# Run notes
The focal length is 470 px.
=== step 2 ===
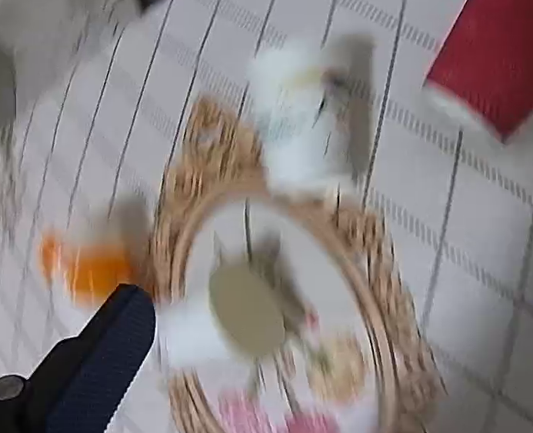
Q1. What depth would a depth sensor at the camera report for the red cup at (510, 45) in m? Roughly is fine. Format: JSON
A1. {"result_m": 0.23}

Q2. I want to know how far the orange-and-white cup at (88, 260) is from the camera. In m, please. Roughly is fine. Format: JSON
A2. {"result_m": 0.36}

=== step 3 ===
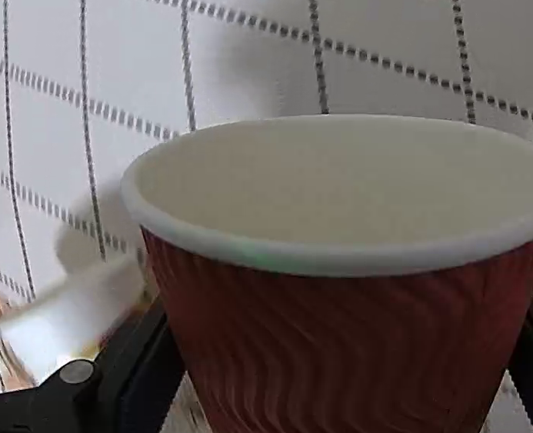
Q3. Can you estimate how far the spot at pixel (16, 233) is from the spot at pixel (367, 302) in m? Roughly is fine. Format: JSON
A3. {"result_m": 0.24}

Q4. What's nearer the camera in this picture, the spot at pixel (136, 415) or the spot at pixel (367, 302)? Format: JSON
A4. {"result": "spot at pixel (367, 302)"}

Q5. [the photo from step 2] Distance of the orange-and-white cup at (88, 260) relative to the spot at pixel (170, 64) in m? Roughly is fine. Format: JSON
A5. {"result_m": 0.20}

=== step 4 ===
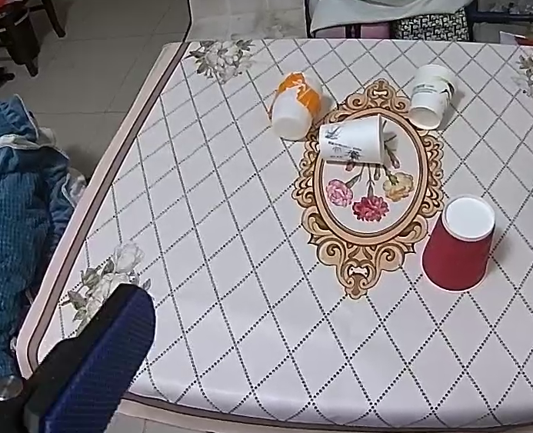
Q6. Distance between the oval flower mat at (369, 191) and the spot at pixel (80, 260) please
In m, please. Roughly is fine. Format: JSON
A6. {"result_m": 0.44}

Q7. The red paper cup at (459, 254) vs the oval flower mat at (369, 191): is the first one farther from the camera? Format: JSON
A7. {"result": false}

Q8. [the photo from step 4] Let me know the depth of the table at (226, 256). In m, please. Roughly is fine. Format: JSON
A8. {"result_m": 0.64}

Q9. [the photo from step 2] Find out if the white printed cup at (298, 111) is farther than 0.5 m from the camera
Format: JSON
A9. {"result": false}

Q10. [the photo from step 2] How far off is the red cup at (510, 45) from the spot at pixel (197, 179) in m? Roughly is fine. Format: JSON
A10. {"result_m": 0.26}

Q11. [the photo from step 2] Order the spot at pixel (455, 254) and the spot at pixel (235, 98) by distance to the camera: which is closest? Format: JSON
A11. {"result": "spot at pixel (455, 254)"}

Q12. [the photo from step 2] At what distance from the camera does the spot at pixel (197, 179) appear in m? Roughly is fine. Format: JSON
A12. {"result_m": 0.39}

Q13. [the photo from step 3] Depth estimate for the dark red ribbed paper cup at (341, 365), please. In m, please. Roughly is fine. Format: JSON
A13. {"result_m": 0.07}

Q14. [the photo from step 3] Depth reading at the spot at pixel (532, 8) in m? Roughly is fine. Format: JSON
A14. {"result_m": 0.16}

